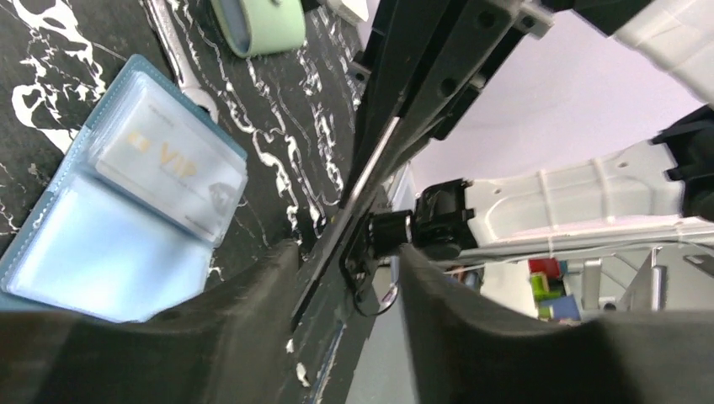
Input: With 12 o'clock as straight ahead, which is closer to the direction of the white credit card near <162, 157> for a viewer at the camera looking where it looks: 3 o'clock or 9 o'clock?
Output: 9 o'clock
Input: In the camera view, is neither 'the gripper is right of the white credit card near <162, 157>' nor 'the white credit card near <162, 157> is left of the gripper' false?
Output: yes
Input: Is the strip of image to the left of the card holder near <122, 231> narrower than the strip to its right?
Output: yes
